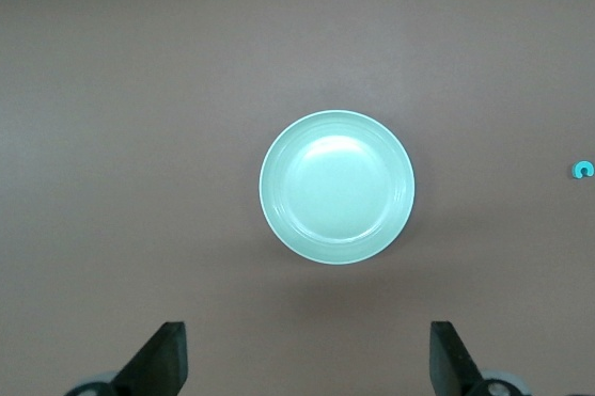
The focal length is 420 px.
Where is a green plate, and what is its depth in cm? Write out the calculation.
Pixel: (338, 180)
Endpoints: (337, 110), (337, 264)
Size in pixels = 264 - 110 = 154 px
True size ≈ 19.8 cm
Distance = focal length · true size / size in pixels = 420 · 19.8 / 154 = 54.0 cm
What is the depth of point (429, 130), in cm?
54.5
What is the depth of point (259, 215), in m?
0.56
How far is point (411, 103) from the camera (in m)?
0.54
